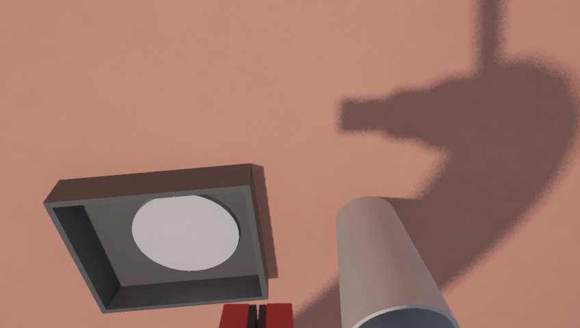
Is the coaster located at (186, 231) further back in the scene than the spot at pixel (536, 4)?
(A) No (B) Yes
(B) Yes
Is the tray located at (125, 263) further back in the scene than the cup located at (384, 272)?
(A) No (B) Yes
(B) Yes
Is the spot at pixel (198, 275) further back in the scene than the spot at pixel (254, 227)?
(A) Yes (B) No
(A) Yes
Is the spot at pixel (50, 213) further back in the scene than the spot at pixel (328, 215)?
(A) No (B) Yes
(A) No
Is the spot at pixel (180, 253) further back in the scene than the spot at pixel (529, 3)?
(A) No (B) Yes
(B) Yes
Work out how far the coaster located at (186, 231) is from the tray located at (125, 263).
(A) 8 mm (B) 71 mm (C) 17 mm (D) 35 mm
(B) 71 mm
